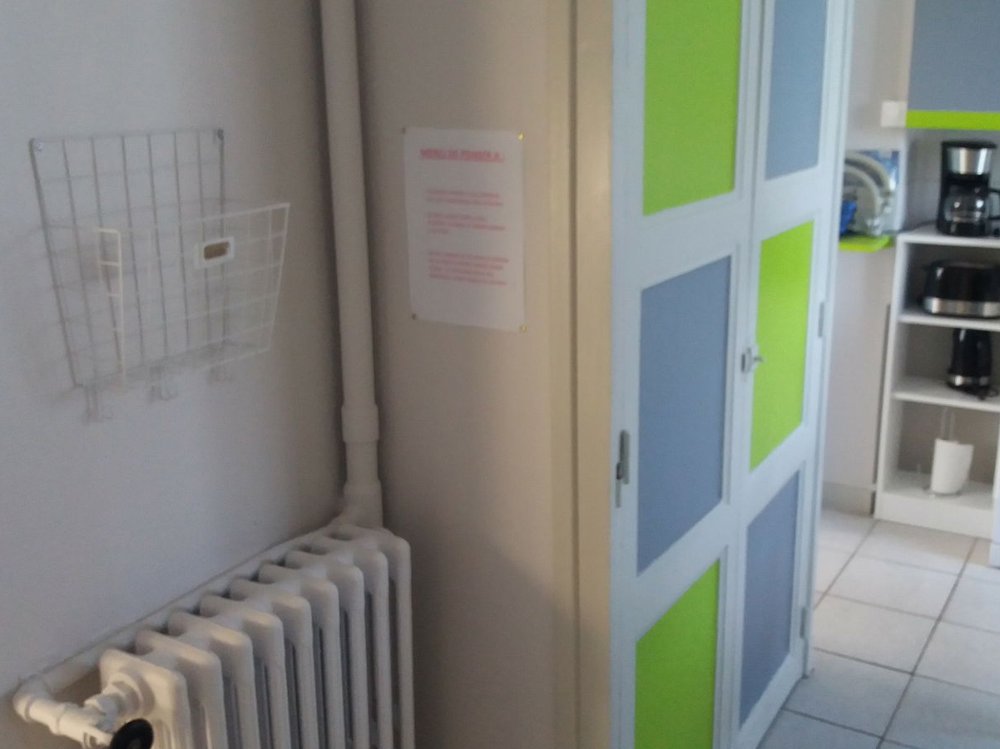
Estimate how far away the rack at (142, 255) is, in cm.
136.7
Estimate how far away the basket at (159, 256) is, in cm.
136.7
